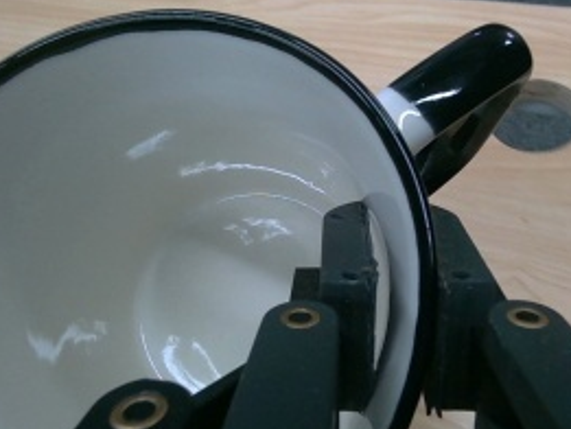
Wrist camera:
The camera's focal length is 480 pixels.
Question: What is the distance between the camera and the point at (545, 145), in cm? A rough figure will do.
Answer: Roughly 23 cm

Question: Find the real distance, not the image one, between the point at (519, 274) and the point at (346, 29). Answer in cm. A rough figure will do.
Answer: Roughly 20 cm

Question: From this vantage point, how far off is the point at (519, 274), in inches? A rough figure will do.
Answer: Roughly 8 in

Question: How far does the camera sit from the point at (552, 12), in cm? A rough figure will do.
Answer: Roughly 27 cm

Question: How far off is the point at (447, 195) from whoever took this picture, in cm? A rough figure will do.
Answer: Roughly 23 cm

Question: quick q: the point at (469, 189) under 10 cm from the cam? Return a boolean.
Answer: False

